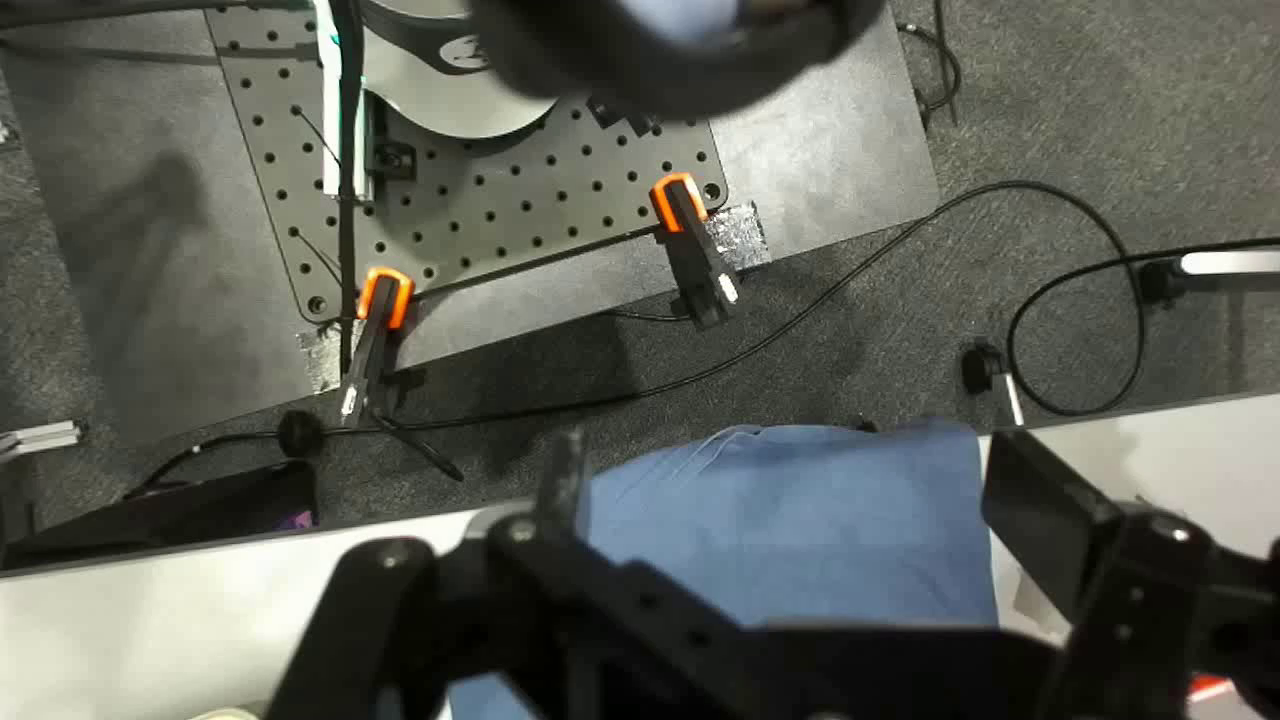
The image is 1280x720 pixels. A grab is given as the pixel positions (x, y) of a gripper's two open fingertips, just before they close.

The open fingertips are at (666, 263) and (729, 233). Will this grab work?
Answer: Yes

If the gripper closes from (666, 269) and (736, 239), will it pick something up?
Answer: Yes

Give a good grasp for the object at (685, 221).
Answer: [[672, 259], [722, 235]]

